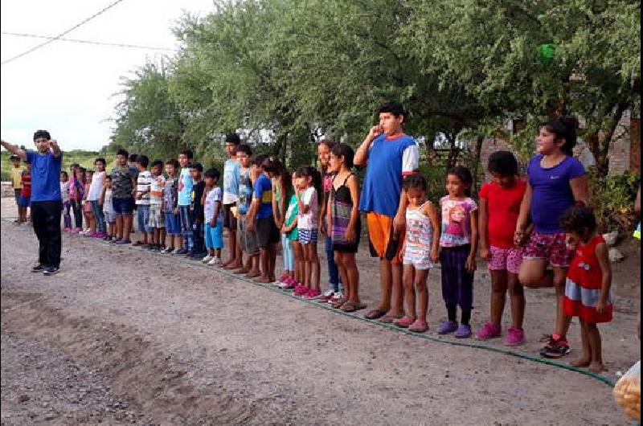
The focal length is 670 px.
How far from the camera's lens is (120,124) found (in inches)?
761

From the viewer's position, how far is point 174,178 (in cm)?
1117

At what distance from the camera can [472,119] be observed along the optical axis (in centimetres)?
1227

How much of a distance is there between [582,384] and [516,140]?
5551mm

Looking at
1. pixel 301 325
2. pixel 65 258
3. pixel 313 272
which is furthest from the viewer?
pixel 65 258

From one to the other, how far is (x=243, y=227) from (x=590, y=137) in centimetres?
560

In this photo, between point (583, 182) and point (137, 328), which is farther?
point (137, 328)

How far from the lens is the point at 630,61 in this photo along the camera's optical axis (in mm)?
7246

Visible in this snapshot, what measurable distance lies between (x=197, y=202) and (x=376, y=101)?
321 centimetres

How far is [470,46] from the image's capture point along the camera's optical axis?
355 inches

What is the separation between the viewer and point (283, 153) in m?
15.1

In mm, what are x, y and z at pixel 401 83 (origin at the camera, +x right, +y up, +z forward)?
(1350, 2191, 11281)

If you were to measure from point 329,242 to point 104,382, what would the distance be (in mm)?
2916

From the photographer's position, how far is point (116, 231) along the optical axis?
528 inches

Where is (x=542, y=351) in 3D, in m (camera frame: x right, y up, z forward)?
(1.75, -1.10, 5.30)

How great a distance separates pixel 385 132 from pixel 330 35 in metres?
4.77

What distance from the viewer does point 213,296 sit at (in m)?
7.99

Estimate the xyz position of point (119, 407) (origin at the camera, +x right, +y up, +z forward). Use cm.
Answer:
(-158, -151, 521)

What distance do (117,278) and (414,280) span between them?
4877 millimetres

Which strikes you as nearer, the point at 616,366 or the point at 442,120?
the point at 616,366

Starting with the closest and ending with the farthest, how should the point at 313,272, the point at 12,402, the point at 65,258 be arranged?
the point at 12,402 → the point at 313,272 → the point at 65,258

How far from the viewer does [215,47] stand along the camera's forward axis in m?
14.4

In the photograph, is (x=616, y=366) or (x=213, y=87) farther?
(x=213, y=87)
